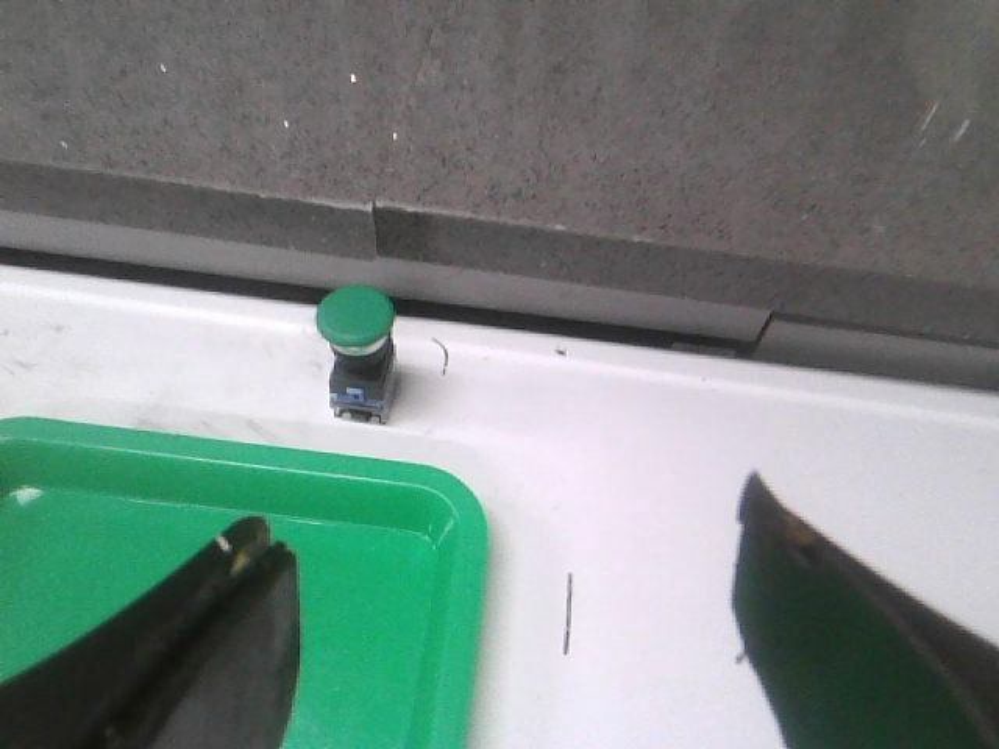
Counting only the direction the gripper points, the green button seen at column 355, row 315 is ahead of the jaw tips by 25.7cm.
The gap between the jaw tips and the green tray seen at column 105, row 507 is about 32.9cm.
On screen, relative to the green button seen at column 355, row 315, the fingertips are lower.
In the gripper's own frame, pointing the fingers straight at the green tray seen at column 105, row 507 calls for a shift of 19.5cm to the left and 13.2cm down.
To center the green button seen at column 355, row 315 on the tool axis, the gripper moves 7.3cm to the left and 4.1cm down.
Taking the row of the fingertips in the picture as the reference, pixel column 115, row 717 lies below it.
